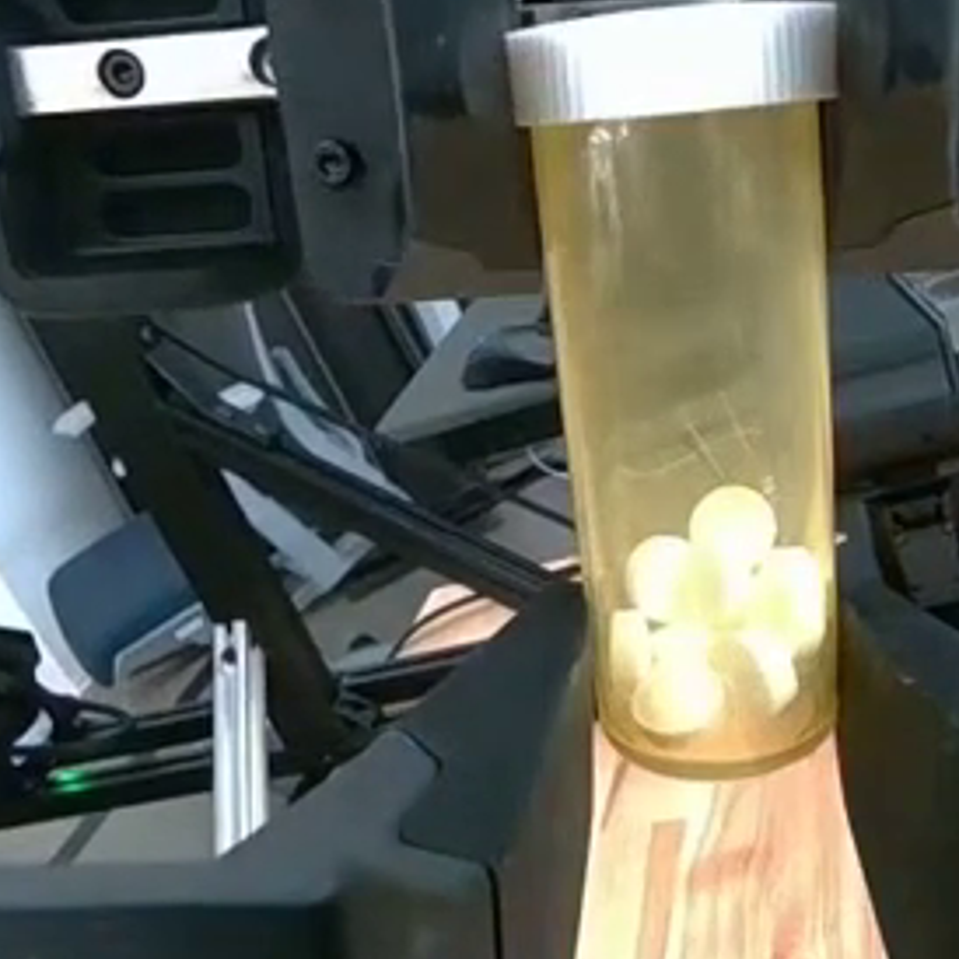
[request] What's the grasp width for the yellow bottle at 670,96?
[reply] 0.9 in
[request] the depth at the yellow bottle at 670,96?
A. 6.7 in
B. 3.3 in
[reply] B. 3.3 in
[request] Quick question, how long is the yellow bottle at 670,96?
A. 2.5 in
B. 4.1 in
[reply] A. 2.5 in
